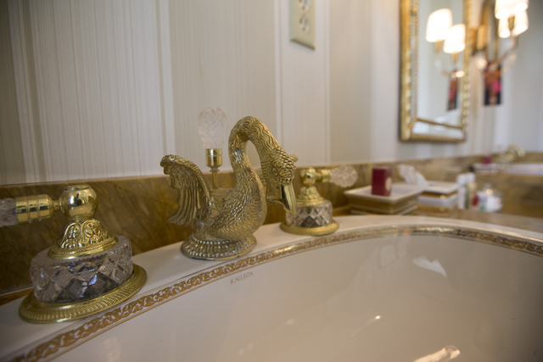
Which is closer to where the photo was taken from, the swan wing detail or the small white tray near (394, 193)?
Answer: the swan wing detail
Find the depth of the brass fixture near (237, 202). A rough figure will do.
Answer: 295 mm
